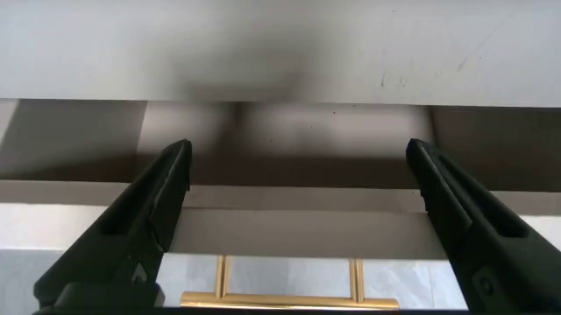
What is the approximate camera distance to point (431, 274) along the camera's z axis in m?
0.564

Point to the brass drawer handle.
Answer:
(289, 300)

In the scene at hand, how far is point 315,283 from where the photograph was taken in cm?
57.6
